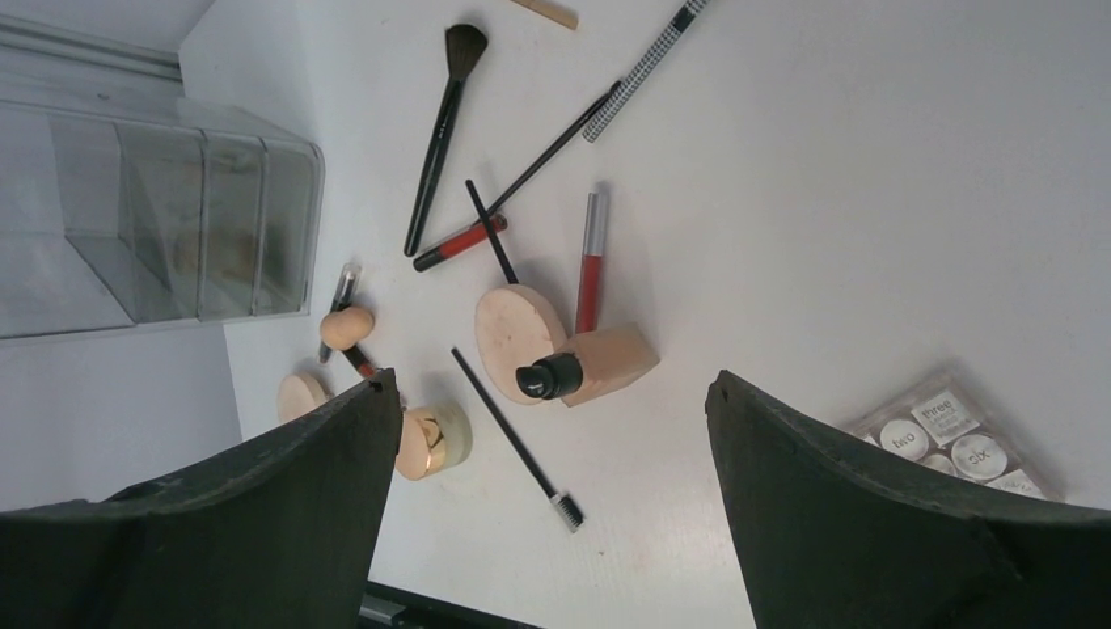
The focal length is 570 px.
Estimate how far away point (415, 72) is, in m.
0.471
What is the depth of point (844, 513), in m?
0.079
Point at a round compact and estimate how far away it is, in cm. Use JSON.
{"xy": [904, 439], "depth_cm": 26.7}
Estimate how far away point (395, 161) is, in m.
0.501
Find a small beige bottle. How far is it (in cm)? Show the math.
Position in the image: (607, 357)
Opposite edges: (574, 335), (597, 397)
Size in pixels = √((597 − 574)² + (397 − 335)²) = 66 px
Real size ≈ 3.7 cm
Distance = focal length × real size / size in pixels = 570 × 3.7 / 66 = 32.0 cm
